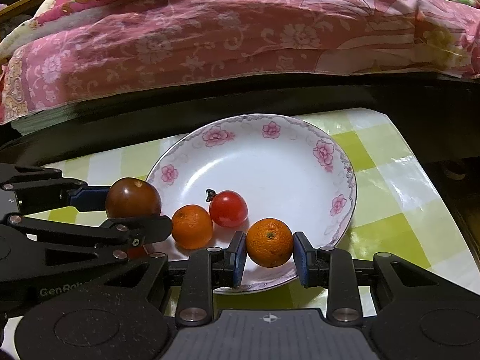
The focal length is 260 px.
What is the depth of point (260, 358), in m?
0.041
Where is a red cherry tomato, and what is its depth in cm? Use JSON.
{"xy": [228, 206], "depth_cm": 19.9}
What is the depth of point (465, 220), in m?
0.511
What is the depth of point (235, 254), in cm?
11.1
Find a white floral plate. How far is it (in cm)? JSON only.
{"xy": [290, 171], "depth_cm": 24.7}
